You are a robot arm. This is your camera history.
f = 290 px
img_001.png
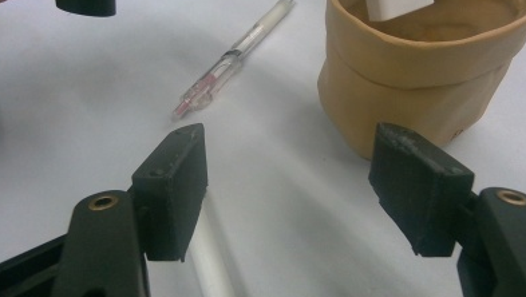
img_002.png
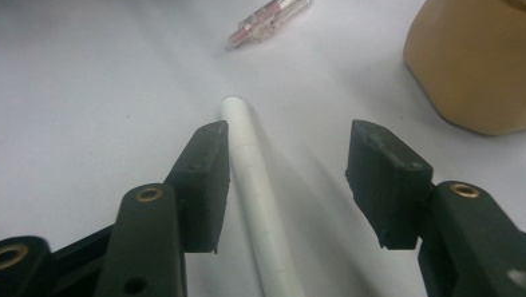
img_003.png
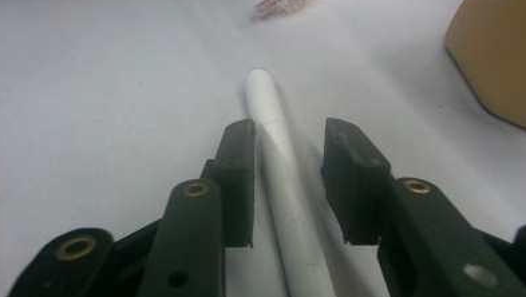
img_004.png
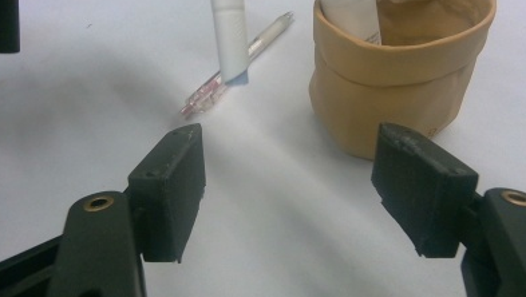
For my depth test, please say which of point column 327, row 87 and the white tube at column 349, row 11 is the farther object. Looks like point column 327, row 87.
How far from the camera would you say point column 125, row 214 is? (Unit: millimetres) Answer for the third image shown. Approximately 102 mm.
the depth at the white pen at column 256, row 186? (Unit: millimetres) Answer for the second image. Approximately 118 mm.
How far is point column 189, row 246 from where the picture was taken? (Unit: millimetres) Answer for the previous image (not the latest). Approximately 53 mm.
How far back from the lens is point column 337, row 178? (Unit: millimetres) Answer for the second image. Its depth is about 120 mm.
